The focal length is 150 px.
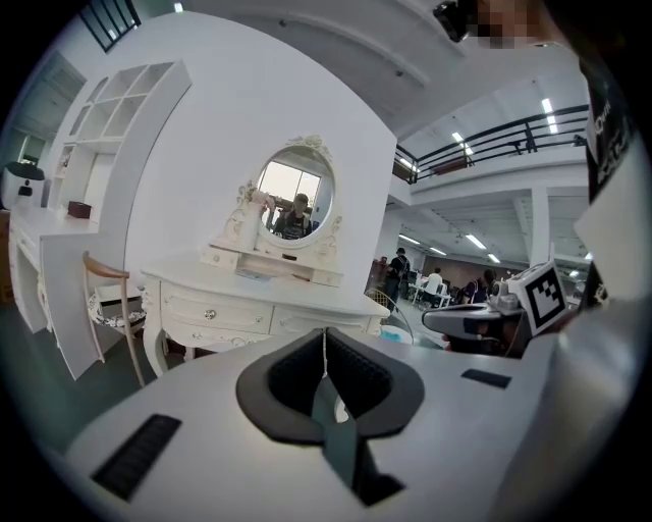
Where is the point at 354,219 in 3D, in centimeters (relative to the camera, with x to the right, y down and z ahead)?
(18.0, -25.4, 96.4)

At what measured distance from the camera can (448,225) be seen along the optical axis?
3.603 metres

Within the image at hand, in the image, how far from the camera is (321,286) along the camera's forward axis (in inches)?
30.49

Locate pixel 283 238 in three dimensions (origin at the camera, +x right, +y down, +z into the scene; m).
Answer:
(-0.240, -0.119, 0.846)

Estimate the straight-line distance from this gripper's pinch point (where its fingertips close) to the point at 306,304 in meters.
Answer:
0.423

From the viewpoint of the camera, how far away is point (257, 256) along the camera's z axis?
73.5 centimetres

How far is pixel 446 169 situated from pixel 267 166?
137.60 inches

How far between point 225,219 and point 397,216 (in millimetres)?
4326

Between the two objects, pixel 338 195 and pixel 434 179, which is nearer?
pixel 338 195

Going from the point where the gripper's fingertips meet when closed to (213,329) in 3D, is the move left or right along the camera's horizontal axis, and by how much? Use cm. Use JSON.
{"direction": "left", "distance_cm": 37.5}

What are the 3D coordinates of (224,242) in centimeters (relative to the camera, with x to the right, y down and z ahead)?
(-53.4, -8.9, 72.0)

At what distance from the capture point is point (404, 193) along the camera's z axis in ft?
9.230

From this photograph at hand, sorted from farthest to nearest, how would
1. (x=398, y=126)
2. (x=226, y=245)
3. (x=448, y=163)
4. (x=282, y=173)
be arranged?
1. (x=398, y=126)
2. (x=448, y=163)
3. (x=282, y=173)
4. (x=226, y=245)

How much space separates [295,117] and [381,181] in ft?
2.366

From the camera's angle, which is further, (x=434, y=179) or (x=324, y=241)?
(x=434, y=179)

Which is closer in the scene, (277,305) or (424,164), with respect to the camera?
(277,305)

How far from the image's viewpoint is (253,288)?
500 mm

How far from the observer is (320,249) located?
2.967ft

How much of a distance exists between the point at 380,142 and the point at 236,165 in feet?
3.354

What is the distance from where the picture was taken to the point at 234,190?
0.708m

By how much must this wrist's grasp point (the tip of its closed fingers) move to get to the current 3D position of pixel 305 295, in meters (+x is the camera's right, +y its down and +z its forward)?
(-0.091, 0.089, 0.481)

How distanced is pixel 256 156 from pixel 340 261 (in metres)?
0.792

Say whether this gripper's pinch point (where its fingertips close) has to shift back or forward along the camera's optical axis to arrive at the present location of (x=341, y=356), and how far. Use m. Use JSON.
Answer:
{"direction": "back", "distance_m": 0.027}

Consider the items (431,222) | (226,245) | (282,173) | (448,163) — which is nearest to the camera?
(226,245)

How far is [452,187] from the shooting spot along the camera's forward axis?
2.127 m

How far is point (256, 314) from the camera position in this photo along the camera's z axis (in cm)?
46.9

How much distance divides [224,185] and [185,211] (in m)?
0.259
